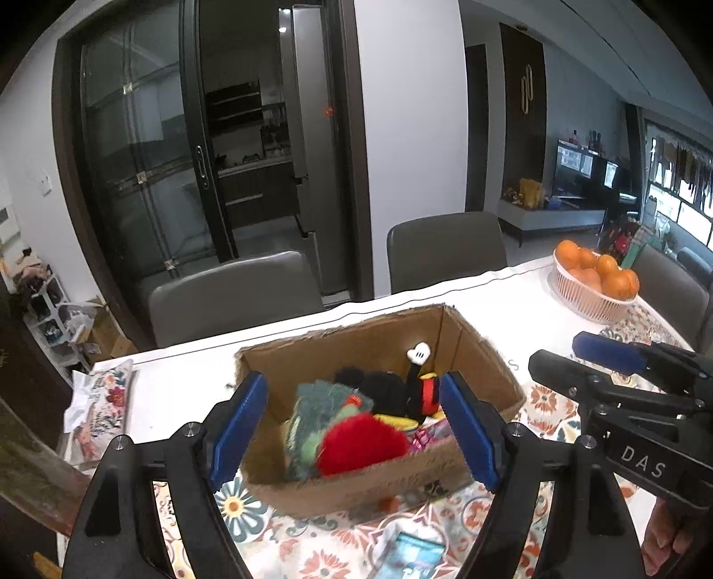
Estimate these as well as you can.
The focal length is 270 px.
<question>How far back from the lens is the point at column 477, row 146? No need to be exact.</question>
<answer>It's 233 centimeters away.</answer>
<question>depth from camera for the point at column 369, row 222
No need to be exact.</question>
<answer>133 centimeters.</answer>
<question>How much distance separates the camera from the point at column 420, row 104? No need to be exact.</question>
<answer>Roughly 103 centimeters from the viewpoint.</answer>
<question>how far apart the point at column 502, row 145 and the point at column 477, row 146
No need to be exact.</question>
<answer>It's about 34 centimeters.</answer>
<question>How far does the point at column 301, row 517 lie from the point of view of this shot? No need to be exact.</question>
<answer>It's roughly 23 centimeters from the lens.</answer>
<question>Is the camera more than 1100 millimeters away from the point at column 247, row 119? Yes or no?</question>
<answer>yes</answer>
